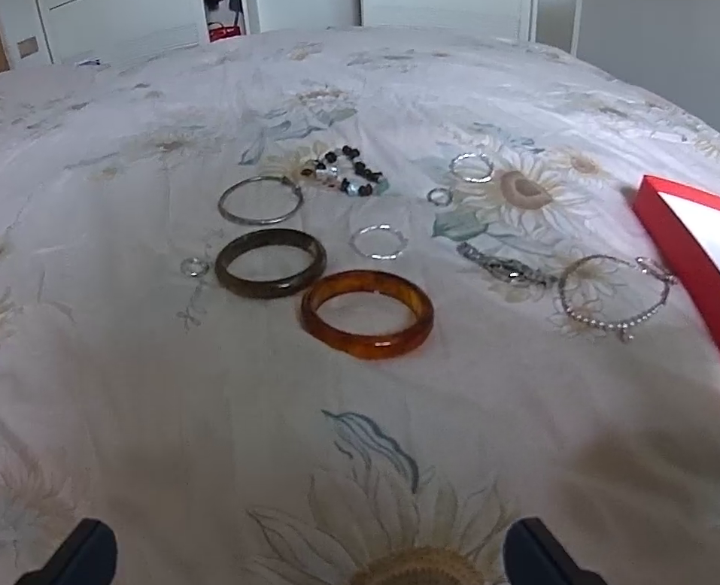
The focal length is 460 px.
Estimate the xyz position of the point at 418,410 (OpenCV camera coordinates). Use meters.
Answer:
(0.029, 0.056, 0.215)

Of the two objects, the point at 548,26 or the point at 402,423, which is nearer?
the point at 402,423

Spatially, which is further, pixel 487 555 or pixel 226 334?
pixel 226 334

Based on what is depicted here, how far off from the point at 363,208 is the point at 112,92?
0.71 meters

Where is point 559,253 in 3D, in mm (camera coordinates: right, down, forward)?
(149, -35, 325)

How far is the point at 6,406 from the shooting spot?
0.21 m

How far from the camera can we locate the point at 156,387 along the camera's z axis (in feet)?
0.73

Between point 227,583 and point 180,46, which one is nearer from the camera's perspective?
point 227,583

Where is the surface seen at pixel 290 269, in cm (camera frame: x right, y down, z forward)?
(-4.6, -1.6, 30.6)

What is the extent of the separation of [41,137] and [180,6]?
1587 mm

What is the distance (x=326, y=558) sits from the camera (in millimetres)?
157

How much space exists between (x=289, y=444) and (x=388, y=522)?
5.8 centimetres

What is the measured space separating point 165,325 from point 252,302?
0.06 metres

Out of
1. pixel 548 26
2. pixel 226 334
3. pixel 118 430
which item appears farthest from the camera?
pixel 548 26

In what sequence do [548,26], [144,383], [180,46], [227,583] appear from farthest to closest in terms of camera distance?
[548,26] > [180,46] > [144,383] > [227,583]

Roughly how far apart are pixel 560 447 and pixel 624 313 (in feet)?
0.42

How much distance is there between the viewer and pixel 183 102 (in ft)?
2.10

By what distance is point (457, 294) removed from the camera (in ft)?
0.95

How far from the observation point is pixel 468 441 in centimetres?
20.2

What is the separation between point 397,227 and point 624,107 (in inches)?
22.22

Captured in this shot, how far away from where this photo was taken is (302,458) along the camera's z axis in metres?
0.19

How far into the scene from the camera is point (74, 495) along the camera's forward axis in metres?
0.17

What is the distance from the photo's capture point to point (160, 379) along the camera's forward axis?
0.23 m
